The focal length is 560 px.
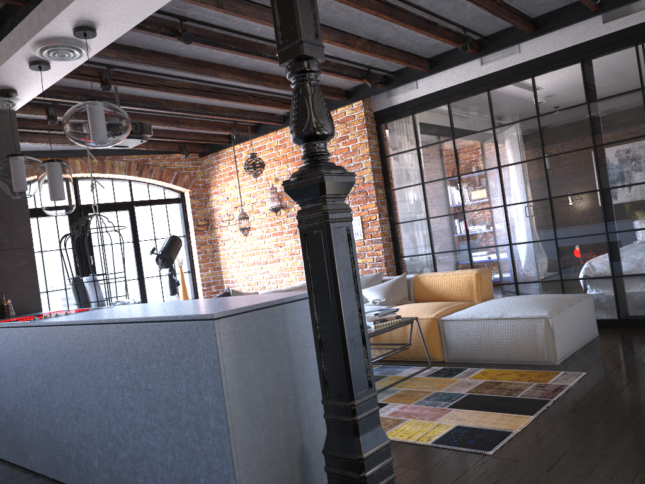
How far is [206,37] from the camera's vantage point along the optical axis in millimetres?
4075

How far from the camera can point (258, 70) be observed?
5148mm

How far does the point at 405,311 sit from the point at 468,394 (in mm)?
1411

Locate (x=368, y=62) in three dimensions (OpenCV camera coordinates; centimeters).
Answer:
(44, -175, 534)

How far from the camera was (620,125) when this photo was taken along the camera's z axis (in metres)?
4.64

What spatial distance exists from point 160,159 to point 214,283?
1.89 m

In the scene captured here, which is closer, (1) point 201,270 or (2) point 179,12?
(2) point 179,12

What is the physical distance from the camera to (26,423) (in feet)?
10.2

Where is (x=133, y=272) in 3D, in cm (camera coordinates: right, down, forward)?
(-1461, 209, 4327)

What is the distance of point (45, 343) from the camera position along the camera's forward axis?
2.85m

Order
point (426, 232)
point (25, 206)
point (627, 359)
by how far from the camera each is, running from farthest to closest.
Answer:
point (426, 232)
point (25, 206)
point (627, 359)

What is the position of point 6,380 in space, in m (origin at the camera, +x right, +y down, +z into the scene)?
(-1.84, 0.78, 3.25)

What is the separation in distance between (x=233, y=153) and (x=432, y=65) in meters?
3.14

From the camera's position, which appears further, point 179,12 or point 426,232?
point 426,232

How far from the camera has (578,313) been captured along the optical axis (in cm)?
424

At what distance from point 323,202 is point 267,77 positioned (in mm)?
3627

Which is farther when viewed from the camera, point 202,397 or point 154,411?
point 154,411

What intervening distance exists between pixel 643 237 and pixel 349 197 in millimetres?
2935

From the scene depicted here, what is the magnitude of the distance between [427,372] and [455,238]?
199 cm

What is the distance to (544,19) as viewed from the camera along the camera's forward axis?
186 inches

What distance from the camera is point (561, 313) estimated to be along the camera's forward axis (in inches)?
158

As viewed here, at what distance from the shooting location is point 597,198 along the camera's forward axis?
4.80 meters

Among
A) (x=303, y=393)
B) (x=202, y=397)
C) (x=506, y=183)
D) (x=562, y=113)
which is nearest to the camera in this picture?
(x=202, y=397)
